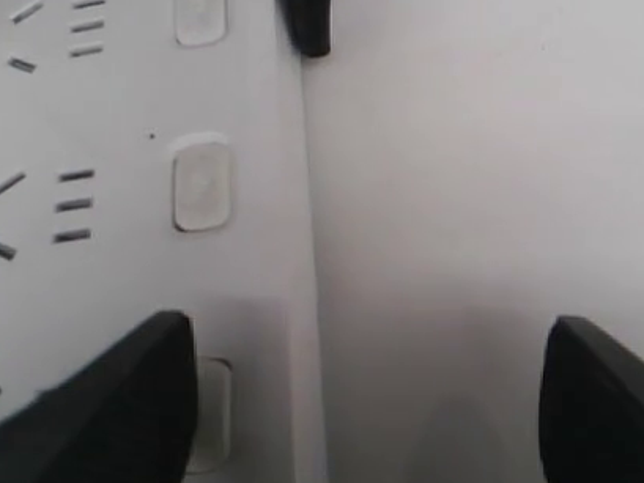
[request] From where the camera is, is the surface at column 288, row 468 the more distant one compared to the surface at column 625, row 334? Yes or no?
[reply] No
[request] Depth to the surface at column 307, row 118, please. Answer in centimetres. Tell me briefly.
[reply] Approximately 17.7 centimeters.
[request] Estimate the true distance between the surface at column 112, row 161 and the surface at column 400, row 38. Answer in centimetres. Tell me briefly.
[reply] About 7.3 centimeters.
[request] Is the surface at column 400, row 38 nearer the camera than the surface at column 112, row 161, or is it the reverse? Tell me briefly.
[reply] That's the surface at column 112, row 161.
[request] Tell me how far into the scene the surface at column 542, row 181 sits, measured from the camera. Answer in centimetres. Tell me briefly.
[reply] The camera is 16.0 centimeters from the surface at column 542, row 181.
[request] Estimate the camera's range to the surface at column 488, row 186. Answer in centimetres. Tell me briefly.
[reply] The camera is 16.2 centimeters from the surface at column 488, row 186.
